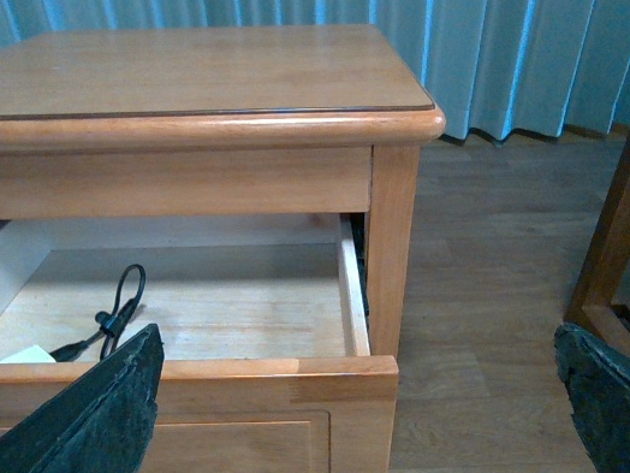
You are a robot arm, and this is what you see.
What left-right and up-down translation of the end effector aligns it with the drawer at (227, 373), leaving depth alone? Left 2.2 inches; down 5.4 inches
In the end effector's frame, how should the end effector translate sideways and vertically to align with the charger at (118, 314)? Left 7.7 inches; down 9.1 inches
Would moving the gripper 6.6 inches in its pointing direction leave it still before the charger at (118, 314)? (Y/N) Y
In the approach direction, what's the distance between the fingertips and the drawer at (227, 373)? 4.6 inches
